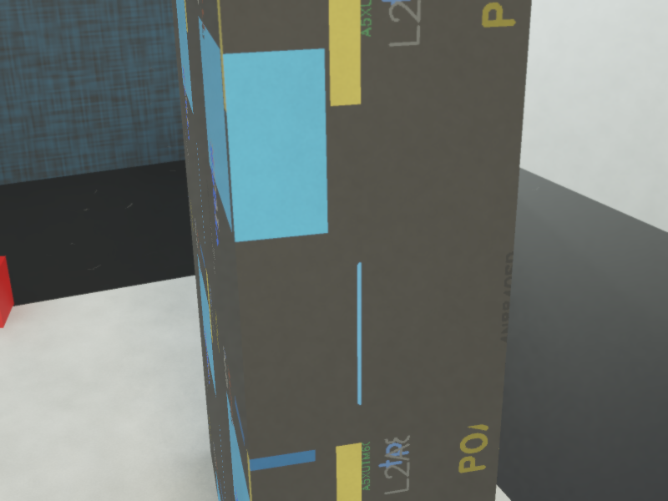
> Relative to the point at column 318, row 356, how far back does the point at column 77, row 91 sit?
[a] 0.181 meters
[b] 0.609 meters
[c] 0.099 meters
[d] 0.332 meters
[b]
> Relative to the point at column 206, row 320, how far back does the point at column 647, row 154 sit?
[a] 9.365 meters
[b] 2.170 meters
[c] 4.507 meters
[b]
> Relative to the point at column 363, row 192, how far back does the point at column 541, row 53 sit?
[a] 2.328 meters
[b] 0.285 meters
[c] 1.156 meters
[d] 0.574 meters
[a]
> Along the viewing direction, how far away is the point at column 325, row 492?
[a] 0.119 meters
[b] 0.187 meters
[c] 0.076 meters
[b]
